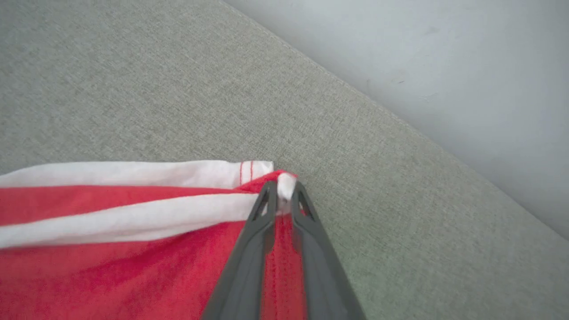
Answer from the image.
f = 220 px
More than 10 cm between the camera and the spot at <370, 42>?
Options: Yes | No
Yes
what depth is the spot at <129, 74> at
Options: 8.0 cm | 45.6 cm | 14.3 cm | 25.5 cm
14.3 cm
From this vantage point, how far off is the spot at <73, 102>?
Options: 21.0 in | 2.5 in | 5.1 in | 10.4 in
5.1 in
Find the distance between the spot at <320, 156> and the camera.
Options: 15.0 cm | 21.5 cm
15.0 cm
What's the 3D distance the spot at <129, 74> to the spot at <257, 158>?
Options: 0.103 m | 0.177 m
0.103 m
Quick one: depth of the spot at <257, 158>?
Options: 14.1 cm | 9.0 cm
14.1 cm
